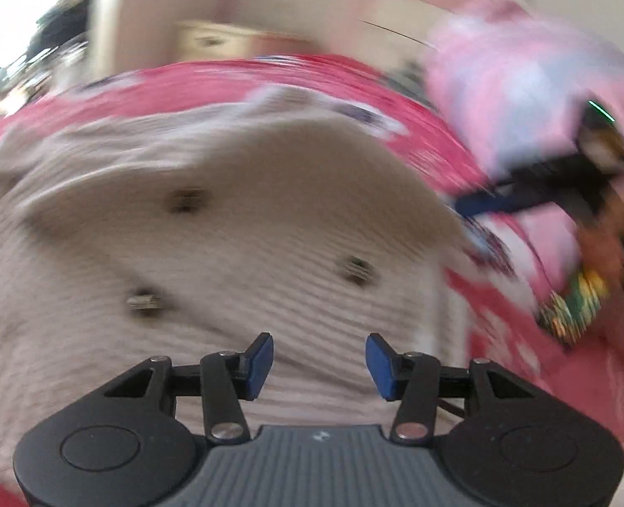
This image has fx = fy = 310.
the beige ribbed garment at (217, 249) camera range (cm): 24.7
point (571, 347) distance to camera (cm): 32.8
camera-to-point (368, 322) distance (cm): 24.6
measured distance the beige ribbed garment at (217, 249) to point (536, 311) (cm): 41.9
